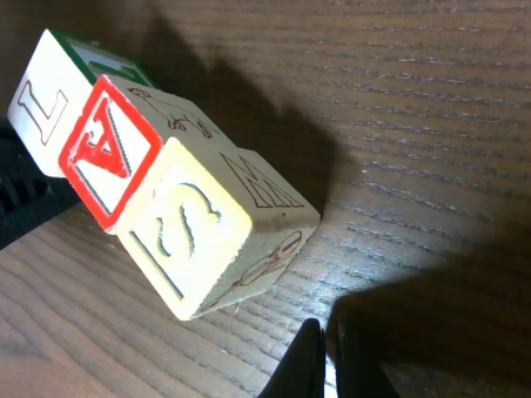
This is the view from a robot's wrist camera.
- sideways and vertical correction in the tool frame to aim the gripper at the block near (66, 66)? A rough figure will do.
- 7 cm to the left / 6 cm up
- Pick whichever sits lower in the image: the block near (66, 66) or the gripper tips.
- the gripper tips
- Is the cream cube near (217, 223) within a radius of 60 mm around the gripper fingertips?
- yes
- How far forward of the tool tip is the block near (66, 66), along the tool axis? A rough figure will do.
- 3 cm
